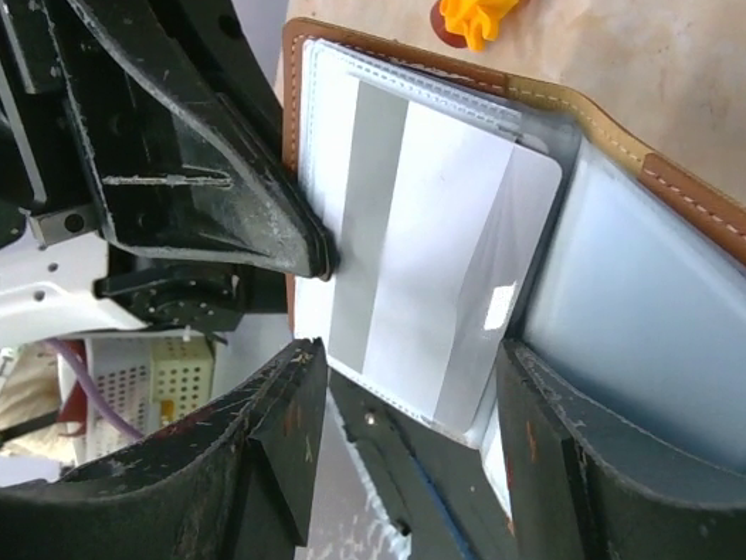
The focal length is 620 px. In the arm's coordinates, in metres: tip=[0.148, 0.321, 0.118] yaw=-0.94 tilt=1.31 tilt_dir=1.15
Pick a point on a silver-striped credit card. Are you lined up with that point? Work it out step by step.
Silver-striped credit card: pixel (431, 262)
Spot straight below the gripper: (446, 351)
Error right in the image ≈ 0.007 m (measured in the arm's xy plane; from this camera angle, the point appears left of the landing spot)
Error up in the image ≈ 0.021 m
Image right, in the arm's axes = (cos(yaw), sin(yaw)) = (cos(-0.94), sin(-0.94)) = (0.590, -0.808)
Image up, in the arm's axes = (-sin(yaw), cos(yaw)) = (0.808, 0.590)
Move = error right · image right + error up · image up = 0.007 · (0.590, -0.808) + 0.021 · (0.808, 0.590) = (0.021, 0.007) m
Target = tip + move = (0.148, 0.321) + (0.021, 0.007) = (0.169, 0.328) m
Distance to move = √(0.021² + 0.007²) = 0.022 m
Lined up (within 0.02 m)? 0.022 ≥ 0.02, so no
